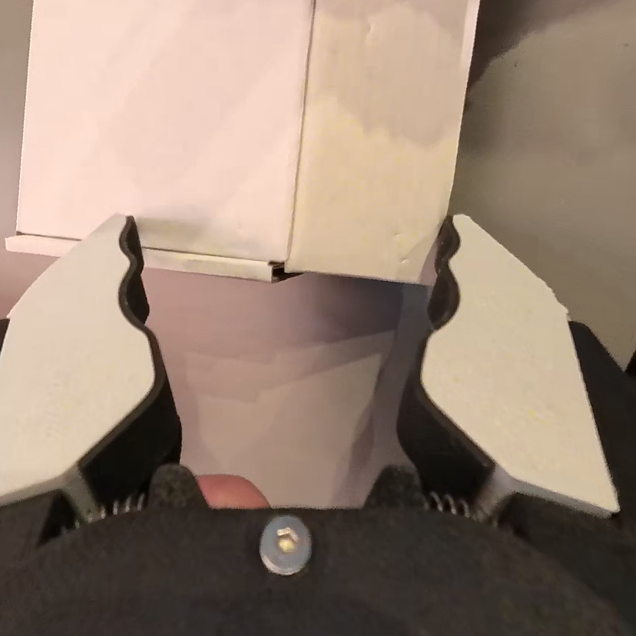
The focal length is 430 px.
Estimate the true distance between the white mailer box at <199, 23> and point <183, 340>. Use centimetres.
Estimated: 13.0 cm.

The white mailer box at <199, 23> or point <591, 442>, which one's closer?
Point <591, 442> is nearer the lens.

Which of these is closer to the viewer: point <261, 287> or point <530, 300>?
Point <530, 300> is nearer.

